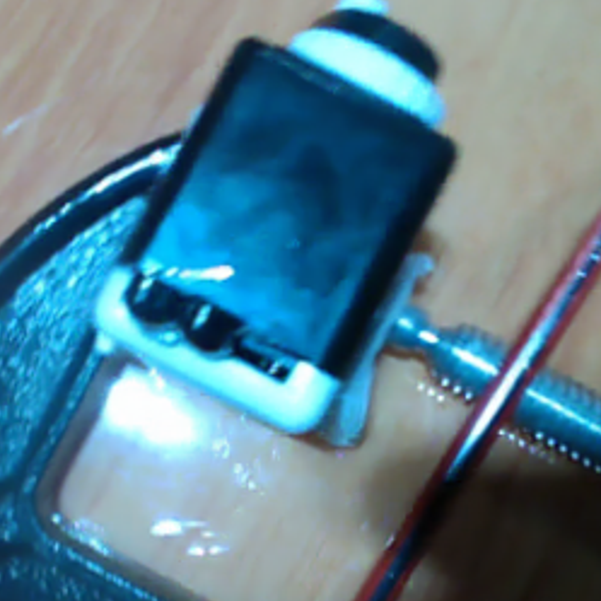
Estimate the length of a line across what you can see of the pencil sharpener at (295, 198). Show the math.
Actual span ≈ 4.3 cm
Endpoints: (181, 147), (410, 250)
Span in the image = sqrt((410 - 181)^2 + (250 - 147)^2) = 251 px
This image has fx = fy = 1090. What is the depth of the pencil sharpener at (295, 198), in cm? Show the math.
Distance from the camera = focal length * actual span / span in the image = 1090 * 4.3 / 251 = 18.7 cm
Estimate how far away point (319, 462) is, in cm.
26.7
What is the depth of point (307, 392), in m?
0.186
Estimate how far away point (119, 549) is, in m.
0.270
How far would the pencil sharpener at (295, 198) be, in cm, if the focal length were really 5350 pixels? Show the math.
Distance from the camera = focal length * actual span / span in the image = 5350 * 4.3 / 251 = 91.7 cm
